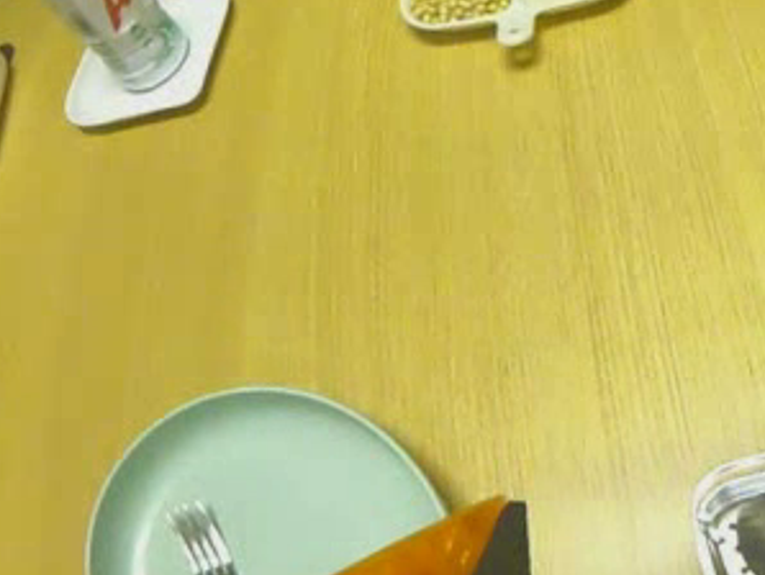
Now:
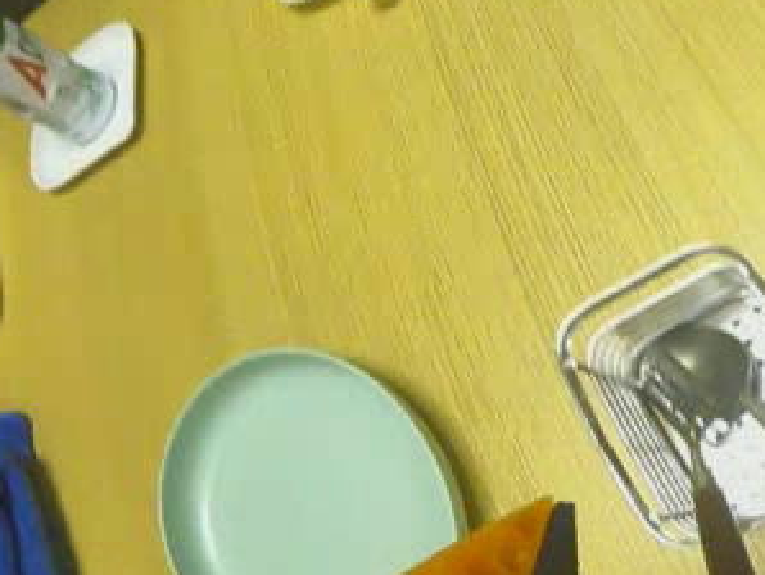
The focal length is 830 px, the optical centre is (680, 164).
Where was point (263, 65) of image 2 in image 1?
[365, 80]
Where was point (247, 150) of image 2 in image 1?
[320, 165]
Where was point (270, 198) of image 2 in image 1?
[330, 226]
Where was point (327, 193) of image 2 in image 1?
[398, 241]
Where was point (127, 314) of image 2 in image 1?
[118, 291]
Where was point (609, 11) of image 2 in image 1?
out of view
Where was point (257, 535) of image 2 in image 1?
out of view
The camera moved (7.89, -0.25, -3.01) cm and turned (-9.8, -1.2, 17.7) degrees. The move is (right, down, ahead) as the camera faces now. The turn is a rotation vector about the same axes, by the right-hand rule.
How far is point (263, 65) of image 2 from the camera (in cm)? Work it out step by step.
Match in image 1: (365, 80)
Lens distortion: too large to triangulate
Estimated depth ≈ 52.7 cm
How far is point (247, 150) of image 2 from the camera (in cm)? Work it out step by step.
Match in image 1: (320, 165)
Lens distortion: too large to triangulate
Estimated depth ≈ 49.6 cm
